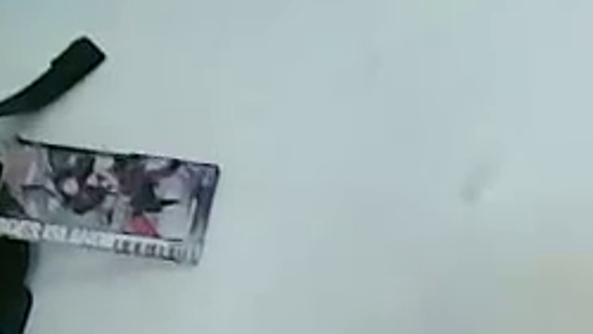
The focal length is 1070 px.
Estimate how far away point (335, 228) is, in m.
0.443
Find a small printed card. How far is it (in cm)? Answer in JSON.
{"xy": [65, 195], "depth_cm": 46.4}
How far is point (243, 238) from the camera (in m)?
0.459
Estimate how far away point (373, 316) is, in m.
0.418
